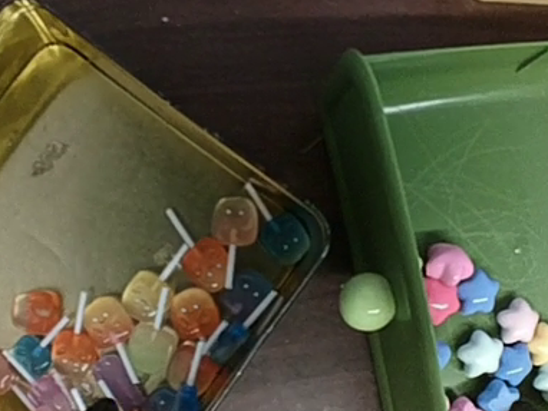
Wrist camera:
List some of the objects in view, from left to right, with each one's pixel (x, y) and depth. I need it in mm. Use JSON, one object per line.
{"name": "green ball", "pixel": [366, 300], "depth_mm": 183}
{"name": "star-shaped bead", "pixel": [443, 301], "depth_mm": 219}
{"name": "star-shaped bead", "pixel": [445, 262], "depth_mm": 216}
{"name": "star-shaped bead", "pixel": [478, 294], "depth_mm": 222}
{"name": "star-shaped bead", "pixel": [479, 355], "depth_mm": 218}
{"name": "star-shaped bead", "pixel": [515, 363], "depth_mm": 221}
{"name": "star-shaped bead", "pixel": [518, 322], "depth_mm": 223}

